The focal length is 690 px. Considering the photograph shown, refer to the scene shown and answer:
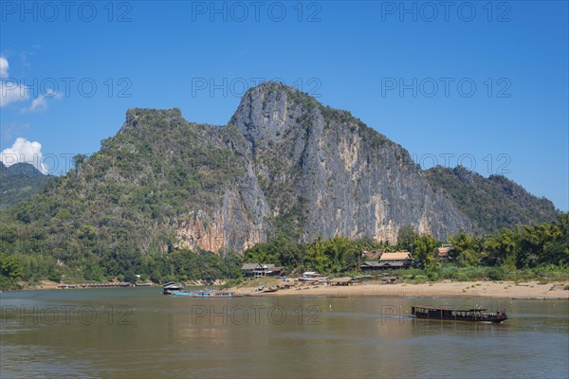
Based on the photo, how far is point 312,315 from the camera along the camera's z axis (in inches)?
2598

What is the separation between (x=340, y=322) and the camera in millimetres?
59719

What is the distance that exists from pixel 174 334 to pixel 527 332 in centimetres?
2666

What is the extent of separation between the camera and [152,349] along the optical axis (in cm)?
4606

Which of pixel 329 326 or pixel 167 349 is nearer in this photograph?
pixel 167 349

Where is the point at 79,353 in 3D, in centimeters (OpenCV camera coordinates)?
(-1328, 1064, 4434)

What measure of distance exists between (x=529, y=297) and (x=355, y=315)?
21978mm

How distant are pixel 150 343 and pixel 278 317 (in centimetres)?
1868

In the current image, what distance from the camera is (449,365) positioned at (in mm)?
38875

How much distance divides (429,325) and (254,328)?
14339 mm

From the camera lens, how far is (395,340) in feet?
158

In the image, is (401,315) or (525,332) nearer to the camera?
(525,332)

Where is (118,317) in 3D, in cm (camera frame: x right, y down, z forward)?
(-1654, 1277, 6812)

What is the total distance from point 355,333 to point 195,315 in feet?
77.7

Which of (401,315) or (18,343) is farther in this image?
(401,315)

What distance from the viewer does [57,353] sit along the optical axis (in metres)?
44.4

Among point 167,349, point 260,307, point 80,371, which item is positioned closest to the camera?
point 80,371

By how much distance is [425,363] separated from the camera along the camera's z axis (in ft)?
130

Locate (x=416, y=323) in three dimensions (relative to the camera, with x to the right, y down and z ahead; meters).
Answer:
(11.10, 11.26, 57.53)

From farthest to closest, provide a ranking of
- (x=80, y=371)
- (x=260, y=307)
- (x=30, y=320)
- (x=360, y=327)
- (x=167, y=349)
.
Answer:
1. (x=260, y=307)
2. (x=30, y=320)
3. (x=360, y=327)
4. (x=167, y=349)
5. (x=80, y=371)

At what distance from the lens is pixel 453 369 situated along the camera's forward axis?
37594 mm

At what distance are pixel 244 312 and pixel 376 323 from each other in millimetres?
18895

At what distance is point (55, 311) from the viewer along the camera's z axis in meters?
77.9
